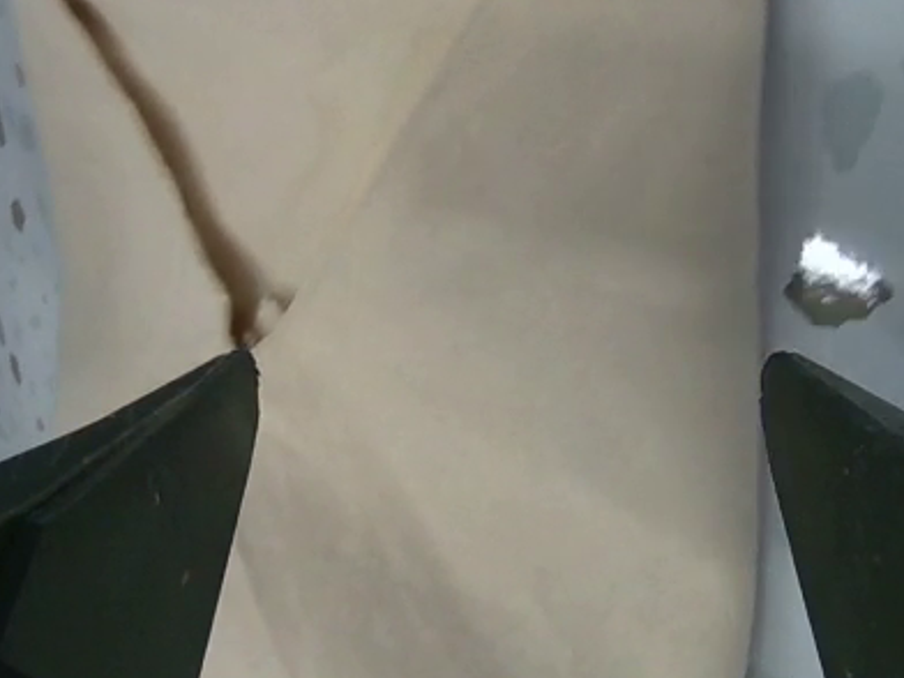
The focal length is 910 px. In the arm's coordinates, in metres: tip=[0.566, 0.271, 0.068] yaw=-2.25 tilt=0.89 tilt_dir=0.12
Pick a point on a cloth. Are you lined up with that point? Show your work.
Cloth: pixel (490, 586)
Where the gripper would land if lowered straight down: (642, 313)
Error right in the picture ≈ -0.033 m
Error up in the picture ≈ -0.075 m
Picture right, in the arm's axes = (cos(yaw), sin(yaw)) = (cos(-2.25), sin(-2.25)) = (-0.628, -0.778)
Picture up, in the arm's axes = (-sin(yaw), cos(yaw)) = (0.778, -0.628)
Move = error right * picture right + error up * picture up = -0.033 * (-0.628, -0.778) + (-0.075) * (0.778, -0.628) = (-0.038, 0.073) m
Goal = tip + move = (0.566, 0.271) + (-0.038, 0.073) = (0.528, 0.344) m
Length of the move = sqrt((-0.038)^2 + 0.073^2) = 0.082 m
Lined up (within 0.02 m)? 0.082 >= 0.02, so no
